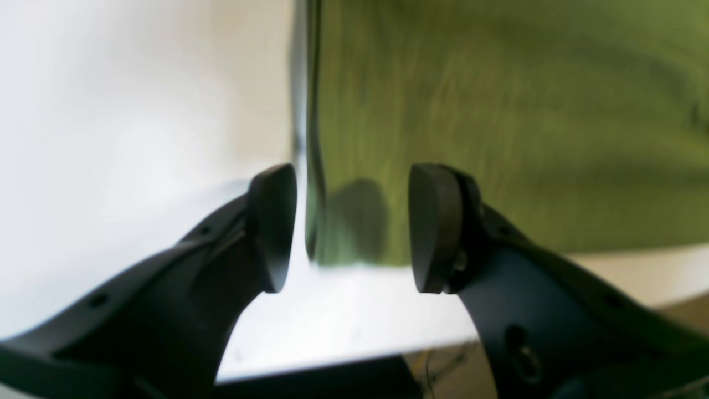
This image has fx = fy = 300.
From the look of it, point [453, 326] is 15.6 cm from the camera.
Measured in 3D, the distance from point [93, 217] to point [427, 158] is 14.6 cm.
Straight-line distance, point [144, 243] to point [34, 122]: 6.1 cm.
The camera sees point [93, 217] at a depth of 12.2 cm.
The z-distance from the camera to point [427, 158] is 14.4 cm.
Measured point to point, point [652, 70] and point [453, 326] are 17.6 cm apart.
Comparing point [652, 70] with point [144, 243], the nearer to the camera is point [144, 243].
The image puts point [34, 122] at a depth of 11.4 cm.
